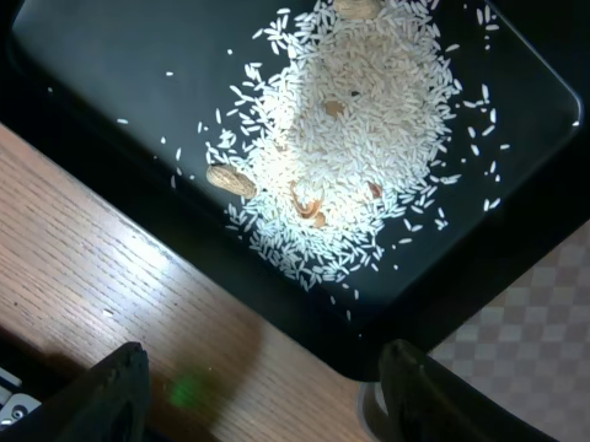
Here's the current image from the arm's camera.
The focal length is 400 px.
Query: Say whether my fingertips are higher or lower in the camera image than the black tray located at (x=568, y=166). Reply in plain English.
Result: The fingertips are lower in the camera image.
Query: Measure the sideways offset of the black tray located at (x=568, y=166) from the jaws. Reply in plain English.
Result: Seen from the wrist camera, the black tray located at (x=568, y=166) is offset from the fingertips by 6.0 in right.
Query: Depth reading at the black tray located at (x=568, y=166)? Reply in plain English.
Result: Looking through the camera, the black tray located at (x=568, y=166) is about 7.7 in away.
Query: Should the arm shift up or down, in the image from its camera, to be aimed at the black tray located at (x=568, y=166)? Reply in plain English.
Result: In this camera frame, the fingers aim at the black tray located at (x=568, y=166) once they move up.
